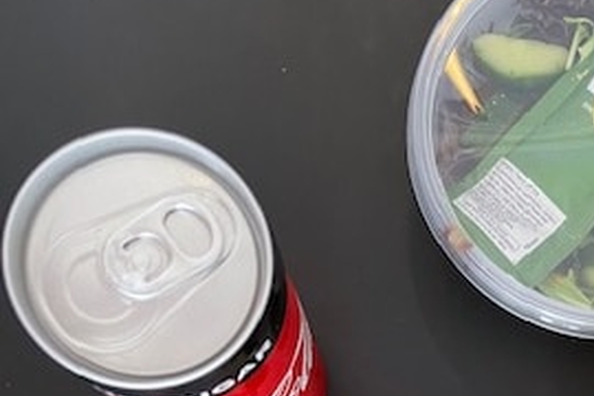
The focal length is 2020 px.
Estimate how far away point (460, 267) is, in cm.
61.7
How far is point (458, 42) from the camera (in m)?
0.631
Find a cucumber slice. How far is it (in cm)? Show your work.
Location: (520, 58)
Opposite edges: (474, 49), (564, 67)
Size in the image = √((564 - 474)² + (67 - 49)²) = 92 px
Real size ≈ 2.9 cm
Distance = focal length · real size / size in the image = 2020 · 2.9 / 92 = 63.7 cm
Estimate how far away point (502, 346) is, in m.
0.626
